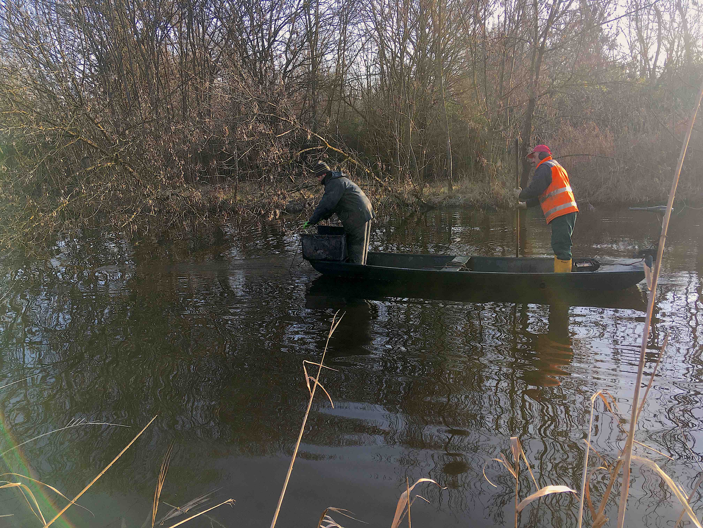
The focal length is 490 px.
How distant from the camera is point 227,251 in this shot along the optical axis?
405 inches

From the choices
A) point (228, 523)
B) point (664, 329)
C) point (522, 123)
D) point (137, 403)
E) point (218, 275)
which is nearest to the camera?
point (228, 523)

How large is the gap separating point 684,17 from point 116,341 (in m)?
18.0

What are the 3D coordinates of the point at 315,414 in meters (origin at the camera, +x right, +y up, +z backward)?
(-0.29, -1.19, -3.88)

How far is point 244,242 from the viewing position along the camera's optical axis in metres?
11.3

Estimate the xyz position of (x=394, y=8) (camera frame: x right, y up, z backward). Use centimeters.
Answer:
(124, 736, -1427)

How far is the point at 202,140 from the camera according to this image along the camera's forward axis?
429 inches

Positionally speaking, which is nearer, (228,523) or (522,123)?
(228,523)

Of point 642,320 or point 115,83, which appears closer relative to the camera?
point 642,320

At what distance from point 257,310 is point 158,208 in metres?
6.01

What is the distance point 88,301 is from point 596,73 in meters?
14.1

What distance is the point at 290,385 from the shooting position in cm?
438

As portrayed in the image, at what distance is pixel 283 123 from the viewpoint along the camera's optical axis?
1051 cm

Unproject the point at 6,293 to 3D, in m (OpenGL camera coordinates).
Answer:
(-5.41, -0.46, -7.75)

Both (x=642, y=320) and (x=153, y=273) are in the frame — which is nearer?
(x=642, y=320)

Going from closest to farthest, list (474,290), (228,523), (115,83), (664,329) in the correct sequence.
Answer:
(228,523) → (664,329) → (474,290) → (115,83)

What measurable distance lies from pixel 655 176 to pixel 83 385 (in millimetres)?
15187

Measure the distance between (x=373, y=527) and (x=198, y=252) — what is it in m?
8.47

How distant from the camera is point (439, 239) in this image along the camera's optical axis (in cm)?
1081

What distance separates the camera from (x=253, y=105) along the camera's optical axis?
9.91 metres

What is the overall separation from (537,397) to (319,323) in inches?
110

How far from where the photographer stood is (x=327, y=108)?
17.5 m

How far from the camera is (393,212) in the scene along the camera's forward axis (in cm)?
1421
